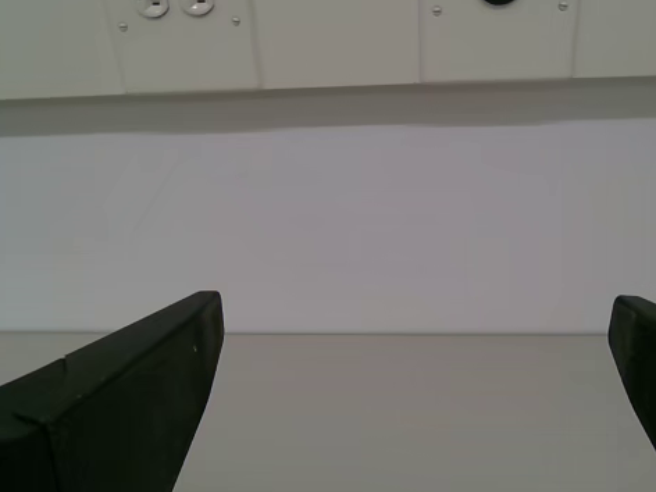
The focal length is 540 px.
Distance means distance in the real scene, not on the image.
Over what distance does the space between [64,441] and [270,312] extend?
22.46 inches

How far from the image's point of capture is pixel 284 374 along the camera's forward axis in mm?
584

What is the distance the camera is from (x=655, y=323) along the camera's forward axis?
8.9 centimetres

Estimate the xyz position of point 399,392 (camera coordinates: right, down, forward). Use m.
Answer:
(0.073, 0.145, 0.542)

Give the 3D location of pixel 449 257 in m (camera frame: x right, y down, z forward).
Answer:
(0.130, 0.012, 0.567)

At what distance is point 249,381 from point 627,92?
18.28 inches

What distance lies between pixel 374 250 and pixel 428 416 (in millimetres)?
173

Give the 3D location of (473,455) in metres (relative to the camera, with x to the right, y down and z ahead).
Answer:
(0.127, 0.181, 0.468)

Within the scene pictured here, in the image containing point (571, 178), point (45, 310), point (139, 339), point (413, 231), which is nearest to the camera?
point (139, 339)

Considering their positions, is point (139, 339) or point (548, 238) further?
point (548, 238)

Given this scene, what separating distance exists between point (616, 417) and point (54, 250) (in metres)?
0.60

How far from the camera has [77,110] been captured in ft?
1.78

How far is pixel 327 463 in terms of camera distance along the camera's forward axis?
48.1 centimetres

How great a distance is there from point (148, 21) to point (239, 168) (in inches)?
6.28

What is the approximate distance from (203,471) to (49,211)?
32.3 cm

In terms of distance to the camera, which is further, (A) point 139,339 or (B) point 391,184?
(B) point 391,184

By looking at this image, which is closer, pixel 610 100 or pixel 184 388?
pixel 184 388

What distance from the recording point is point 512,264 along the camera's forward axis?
0.56 m

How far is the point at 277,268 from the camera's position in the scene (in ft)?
1.98

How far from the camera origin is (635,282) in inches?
21.70

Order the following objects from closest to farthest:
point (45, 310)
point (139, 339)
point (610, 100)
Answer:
point (139, 339) → point (610, 100) → point (45, 310)

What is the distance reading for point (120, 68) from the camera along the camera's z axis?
1.550 ft

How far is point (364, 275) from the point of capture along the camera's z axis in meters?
0.59
